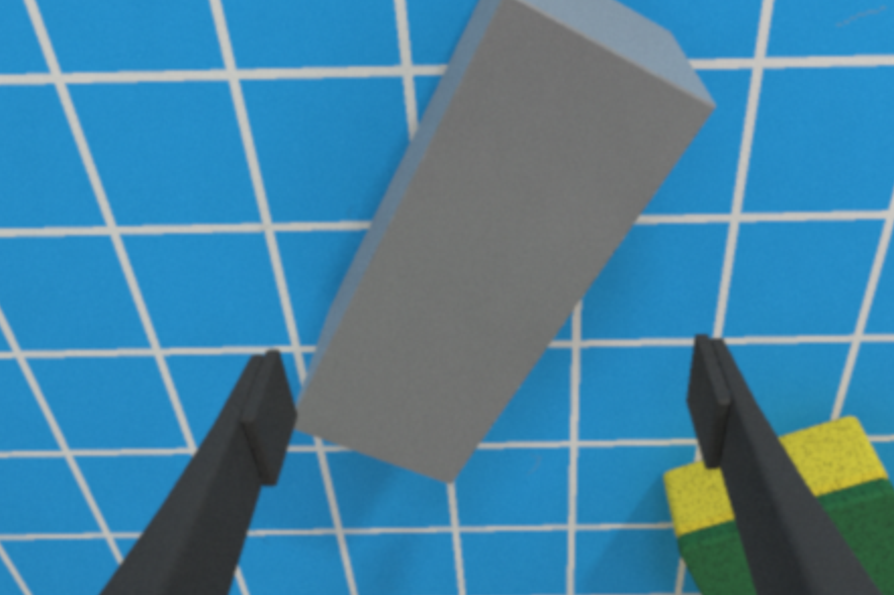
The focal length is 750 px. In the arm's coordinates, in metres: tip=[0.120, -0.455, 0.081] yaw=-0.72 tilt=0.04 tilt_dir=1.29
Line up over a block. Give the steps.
Block: at (498, 215)
Going straight down, the gripper lands at: (494, 281)
Offset right in the image ~ 0.002 m
Offset up in the image ~ 0.015 m
Image right, in the arm's axes = (cos(yaw), sin(yaw)) = (cos(-0.72), sin(-0.72)) = (0.752, -0.659)
Image up, in the arm's axes = (-sin(yaw), cos(yaw)) = (0.659, 0.752)
Move = offset right * image right + offset up * image up = 0.002 * (0.752, -0.659) + 0.015 * (0.659, 0.752) = (0.011, 0.010) m
Target = tip + move = (0.120, -0.455) + (0.011, 0.010) = (0.131, -0.445) m
Distance to move = sqrt(0.011**2 + 0.010**2) = 0.015 m
Lined up to begin with (within 0.02 m)? 0.015 < 0.02, so yes
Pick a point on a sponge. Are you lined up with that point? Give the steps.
Sponge: at (850, 506)
Going straight down, the gripper lands at: (494, 281)
Offset right in the image ~ 0.093 m
Offset up in the image ~ -0.088 m
Image right, in the arm's axes = (cos(yaw), sin(yaw)) = (cos(-0.72), sin(-0.72)) = (0.752, -0.659)
Image up, in the arm's axes = (-sin(yaw), cos(yaw)) = (0.659, 0.752)
Move = offset right * image right + offset up * image up = 0.093 * (0.752, -0.659) + (-0.088) * (0.659, 0.752) = (0.012, -0.127) m
Target = tip + move = (0.120, -0.455) + (0.012, -0.127) = (0.132, -0.582) m
Distance to move = sqrt(0.012**2 + (-0.127)**2) = 0.128 m
Lined up (within 0.02 m)? 0.128 >= 0.02, so no
